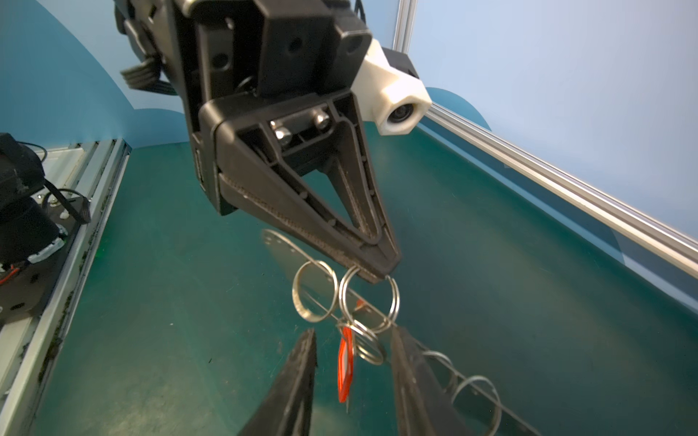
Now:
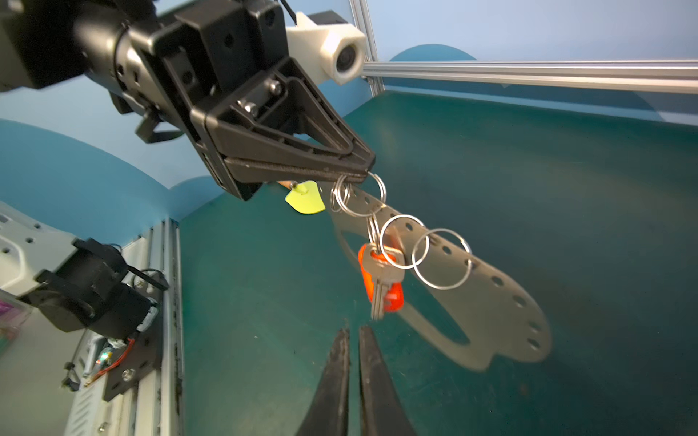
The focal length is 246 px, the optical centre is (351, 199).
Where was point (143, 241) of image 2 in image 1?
[80, 153]
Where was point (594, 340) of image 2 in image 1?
out of view
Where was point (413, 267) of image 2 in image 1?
moved
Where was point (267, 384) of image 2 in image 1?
[163, 387]
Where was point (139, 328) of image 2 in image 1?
[30, 258]
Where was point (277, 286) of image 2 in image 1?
[218, 272]
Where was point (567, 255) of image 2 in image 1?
[511, 360]
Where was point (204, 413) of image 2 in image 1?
[72, 396]
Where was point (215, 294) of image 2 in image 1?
[143, 253]
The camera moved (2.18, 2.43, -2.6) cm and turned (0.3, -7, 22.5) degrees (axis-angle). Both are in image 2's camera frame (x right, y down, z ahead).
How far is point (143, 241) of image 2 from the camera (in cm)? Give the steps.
Match in image 1: (80, 153)
Lens distortion: small
Corrected for the turn = (80, 153) rotated by (-0.3, 7, -22.5) degrees = (141, 249)
Disparity in y = 249 - 241 = 8 px, too small to triangulate
Depth by eye: about 59.0 cm
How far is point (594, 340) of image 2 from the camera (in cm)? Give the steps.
Match in image 1: out of view, so can't triangulate
Depth by eye: about 21.4 cm
